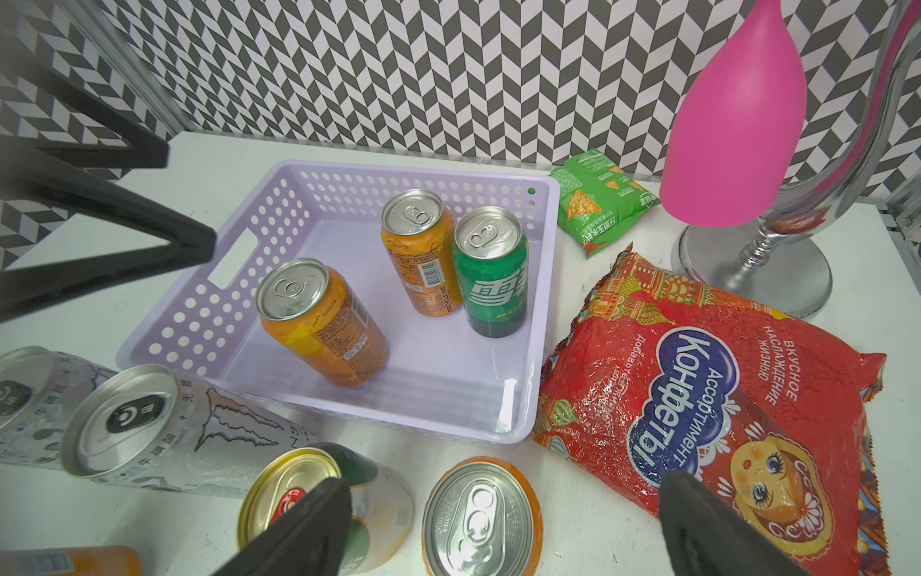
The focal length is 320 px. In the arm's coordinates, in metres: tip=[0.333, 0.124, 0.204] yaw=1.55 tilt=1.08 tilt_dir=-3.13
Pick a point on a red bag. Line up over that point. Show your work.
Red bag: pixel (686, 378)
Spot straight below the gripper: (497, 511)
Gap right in the picture ~ 0.150 m
Gap up in the picture ~ 0.090 m
Picture right, in the arm's axes = (cos(yaw), sin(yaw)) = (cos(1.55), sin(1.55)) = (0.021, 1.000)
Picture up, in the arm's axes = (-sin(yaw), cos(yaw)) = (-1.000, 0.021)
Move = gap right * picture right + gap up * picture up = 0.150 * (0.021, 1.000) + 0.090 * (-1.000, 0.021) = (-0.087, 0.152) m
Goal = tip + move = (0.333, 0.124) + (-0.087, 0.152) = (0.246, 0.276) m
Distance to move = sqrt((-0.087)**2 + 0.152**2) = 0.175 m
Lined up before the move (within 0.02 m)? 0.175 >= 0.02, so no
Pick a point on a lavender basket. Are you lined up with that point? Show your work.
Lavender basket: pixel (458, 382)
Spot straight below the gripper: (497, 511)
Gap right in the picture ~ -0.039 m
Gap up in the picture ~ 0.107 m
Picture right, in the arm's axes = (cos(yaw), sin(yaw)) = (cos(1.55), sin(1.55)) = (0.021, 1.000)
Picture up, in the arm's axes = (-sin(yaw), cos(yaw)) = (-1.000, 0.021)
Move = gap right * picture right + gap up * picture up = -0.039 * (0.021, 1.000) + 0.107 * (-1.000, 0.021) = (-0.108, -0.037) m
Goal = tip + move = (0.333, 0.124) + (-0.108, -0.037) = (0.225, 0.087) m
Distance to move = sqrt((-0.108)**2 + (-0.037)**2) = 0.114 m
Lined up (within 0.02 m)? 0.114 >= 0.02, so no
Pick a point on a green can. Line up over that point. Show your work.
Green can: pixel (490, 243)
Spot straight below the gripper: (497, 511)
Gap right in the picture ~ -0.001 m
Gap up in the picture ~ 0.168 m
Picture right, in the arm's axes = (cos(yaw), sin(yaw)) = (cos(1.55), sin(1.55)) = (0.021, 1.000)
Picture up, in the arm's axes = (-sin(yaw), cos(yaw)) = (-1.000, 0.021)
Move = gap right * picture right + gap up * picture up = -0.001 * (0.021, 1.000) + 0.168 * (-1.000, 0.021) = (-0.168, 0.003) m
Goal = tip + move = (0.333, 0.124) + (-0.168, 0.003) = (0.165, 0.127) m
Distance to move = sqrt((-0.168)**2 + 0.003**2) = 0.168 m
Lined up before the move (within 0.02 m)? 0.168 >= 0.02, so no
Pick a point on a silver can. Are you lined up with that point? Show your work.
Silver can: pixel (161, 430)
Spot straight below the gripper: (497, 511)
Gap right in the picture ~ -0.169 m
Gap up in the picture ~ 0.029 m
Picture right, in the arm's axes = (cos(yaw), sin(yaw)) = (cos(1.55), sin(1.55)) = (0.021, 1.000)
Picture up, in the arm's axes = (-sin(yaw), cos(yaw)) = (-1.000, 0.021)
Move = gap right * picture right + gap up * picture up = -0.169 * (0.021, 1.000) + 0.029 * (-1.000, 0.021) = (-0.033, -0.168) m
Goal = tip + move = (0.333, 0.124) + (-0.033, -0.168) = (0.300, -0.044) m
Distance to move = sqrt((-0.033)**2 + (-0.168)**2) = 0.171 m
Lined up (within 0.02 m)? 0.171 >= 0.02, so no
